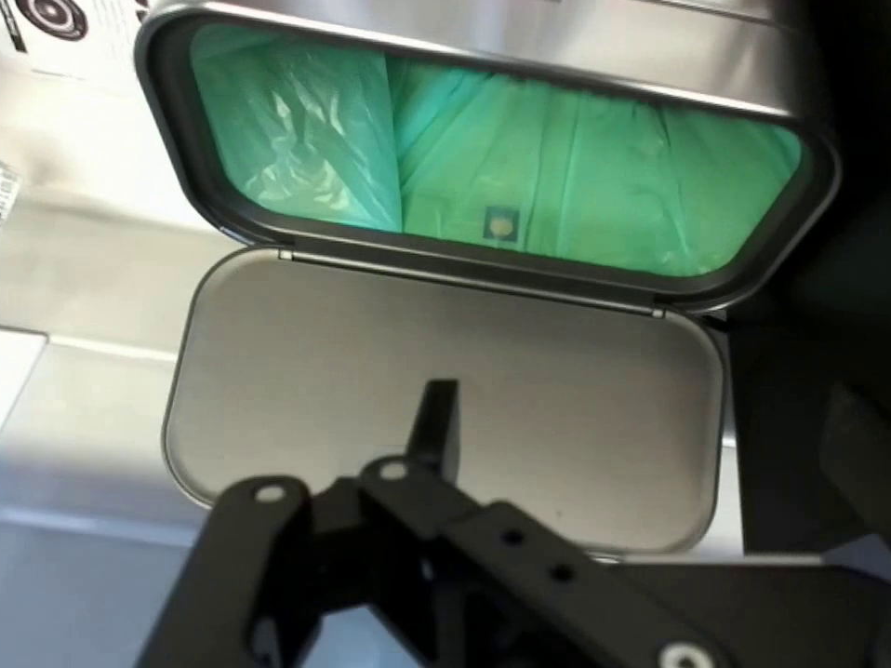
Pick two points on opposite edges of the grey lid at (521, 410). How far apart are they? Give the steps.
True span ~ 23.1 cm
Edges: (173, 370), (721, 434)
Span in the image = sqrt((721 - 173)**2 + (434 - 370)**2) = 552 px
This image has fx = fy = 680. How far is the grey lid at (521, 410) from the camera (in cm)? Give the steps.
Depth = focal length * true span / span in the image = 680 * 23.1 / 552 = 28.5 cm
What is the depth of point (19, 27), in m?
0.451
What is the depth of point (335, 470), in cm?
27.2
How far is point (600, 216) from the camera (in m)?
0.321
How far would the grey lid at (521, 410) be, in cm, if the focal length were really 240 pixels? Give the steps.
Depth = focal length * true span / span in the image = 240 * 23.1 / 552 = 10.0 cm
